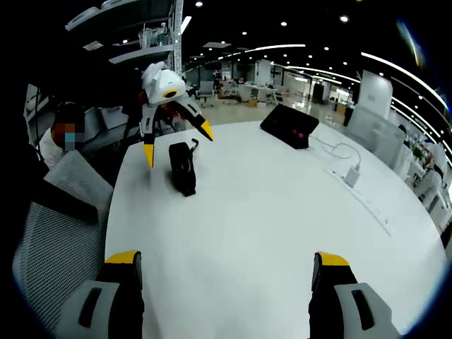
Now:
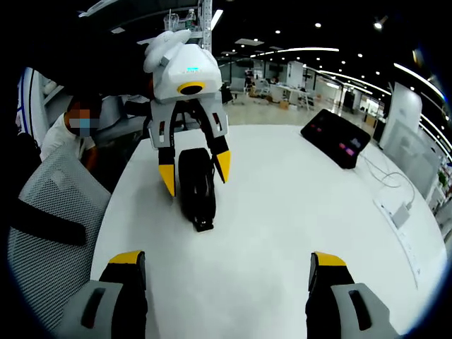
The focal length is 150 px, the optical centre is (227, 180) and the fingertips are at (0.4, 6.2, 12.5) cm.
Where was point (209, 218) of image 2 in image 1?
[192, 187]
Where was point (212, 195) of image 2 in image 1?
[193, 172]
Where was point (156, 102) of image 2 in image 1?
[147, 105]
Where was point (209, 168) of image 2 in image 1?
[189, 154]
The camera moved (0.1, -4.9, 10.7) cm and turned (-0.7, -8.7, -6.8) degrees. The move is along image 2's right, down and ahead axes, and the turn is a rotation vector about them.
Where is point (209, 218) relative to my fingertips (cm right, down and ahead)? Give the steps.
In image 1: (192, 187)
Lens distortion: small
Without the rotation = (192, 187) rotated by (0.7, 8.7, 6.8) degrees = (215, 182)
Shift in y = 182 - 218 = -36 px
Pixels from centre = 182 - 180 = 2 px
Depth = (focal length * move down - pixels from centre * move ahead) / shift = (150 * (-4.9) - 2 * 10.7) / (-36) = (-735 - 21.4) / (-36) = -756.4 / (-36) = 21.0 cm
Right of the camera = (x - centre x) * depth / focal length = (209 - 227) * 21.0 / 150 = -2.5 cm
Down from the camera = (y - centre y) * depth / focal length = (218 - 180) * 21.0 / 150 = 5.3 cm
From the fingertips = (right, down, depth) - fingertips = (-2.5, 5.3, 21.0) - (0.4, 6.2, 12.5) = (-2.9, -0.9, 8.5) cm
Between the fingers? no
